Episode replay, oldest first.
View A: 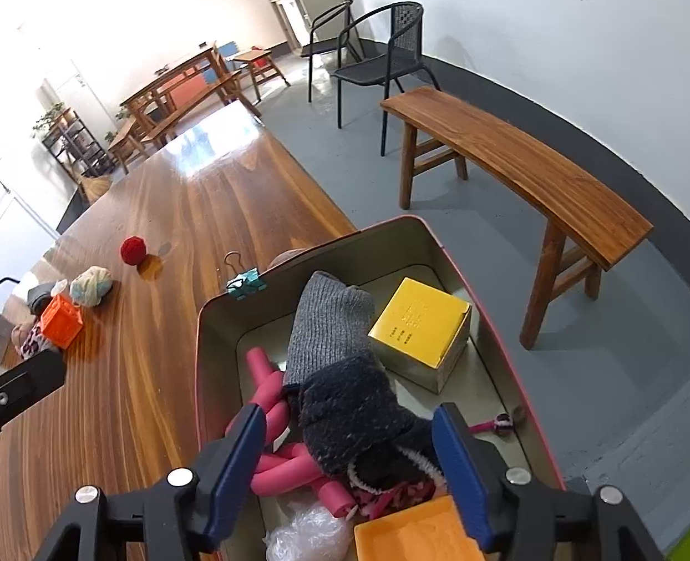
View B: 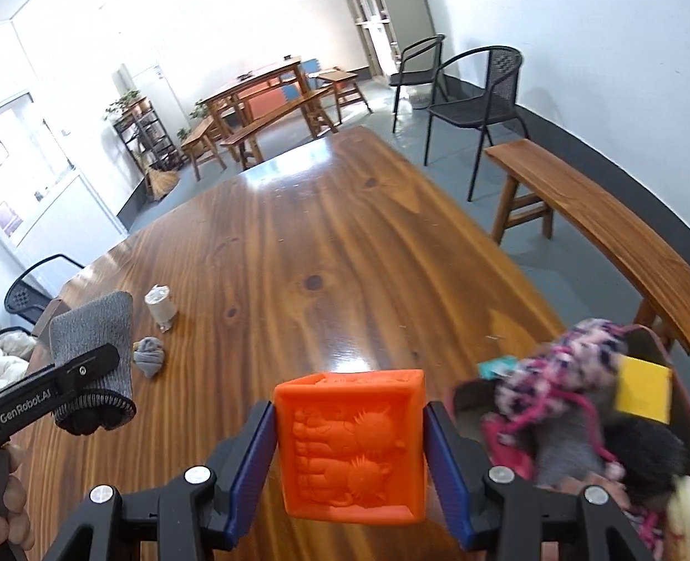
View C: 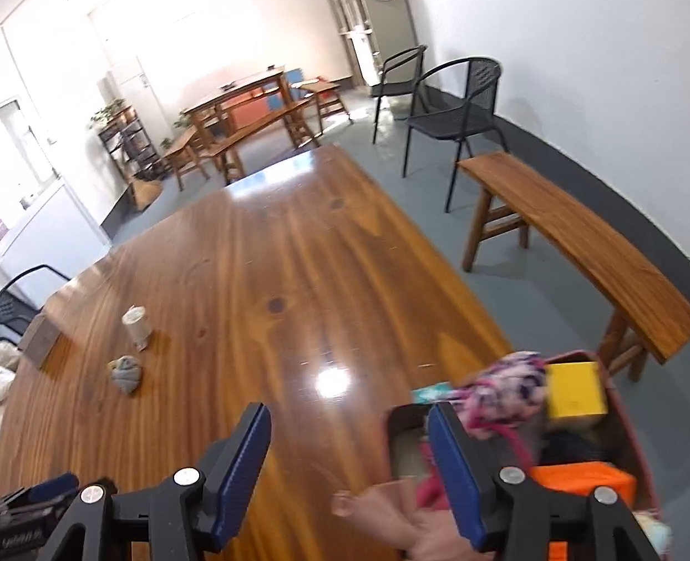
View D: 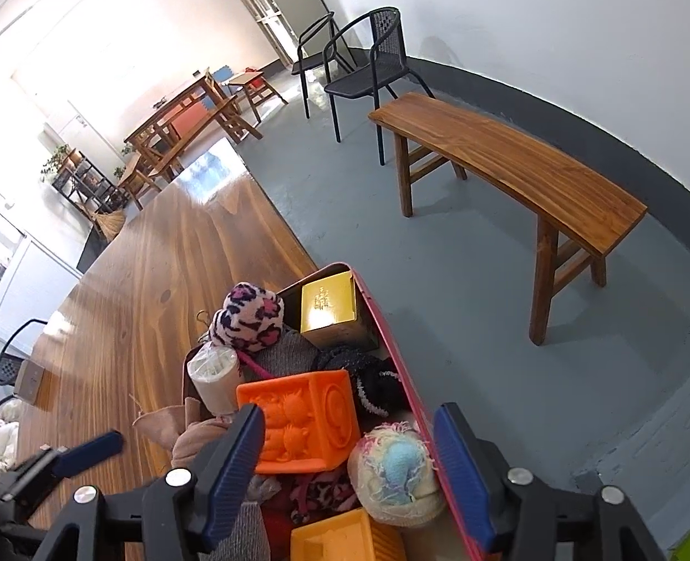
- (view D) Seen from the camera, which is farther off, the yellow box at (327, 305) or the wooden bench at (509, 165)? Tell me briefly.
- The wooden bench.
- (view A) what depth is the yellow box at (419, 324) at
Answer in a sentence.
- I'd say 184 mm.
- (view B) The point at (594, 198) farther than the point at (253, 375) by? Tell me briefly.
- Close to 472 mm.
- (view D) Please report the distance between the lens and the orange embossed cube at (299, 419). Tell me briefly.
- Roughly 167 mm from the viewpoint.
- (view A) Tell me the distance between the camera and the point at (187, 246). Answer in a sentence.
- It's 407 mm away.
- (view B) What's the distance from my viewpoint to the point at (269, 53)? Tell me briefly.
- Depth: 3623 mm.
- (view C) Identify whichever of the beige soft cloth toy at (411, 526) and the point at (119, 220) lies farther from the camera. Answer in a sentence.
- It's the point at (119, 220).
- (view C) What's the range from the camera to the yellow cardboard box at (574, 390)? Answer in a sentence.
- The depth is 195 mm.
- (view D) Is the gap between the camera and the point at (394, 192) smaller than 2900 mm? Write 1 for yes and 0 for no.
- 1
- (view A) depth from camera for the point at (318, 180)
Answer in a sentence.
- It's 1753 mm away.
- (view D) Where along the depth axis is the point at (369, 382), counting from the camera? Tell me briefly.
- About 208 mm.
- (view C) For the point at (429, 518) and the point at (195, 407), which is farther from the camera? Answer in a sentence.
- It would be the point at (195, 407).
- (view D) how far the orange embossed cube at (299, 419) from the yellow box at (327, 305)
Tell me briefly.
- Roughly 94 mm.
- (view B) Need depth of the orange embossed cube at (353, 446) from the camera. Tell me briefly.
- About 102 mm from the camera.
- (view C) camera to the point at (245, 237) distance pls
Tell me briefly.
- 567 mm or so.
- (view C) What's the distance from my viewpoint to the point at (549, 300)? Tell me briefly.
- Close to 1191 mm.
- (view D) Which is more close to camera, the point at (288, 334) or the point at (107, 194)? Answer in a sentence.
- The closer one is the point at (288, 334).
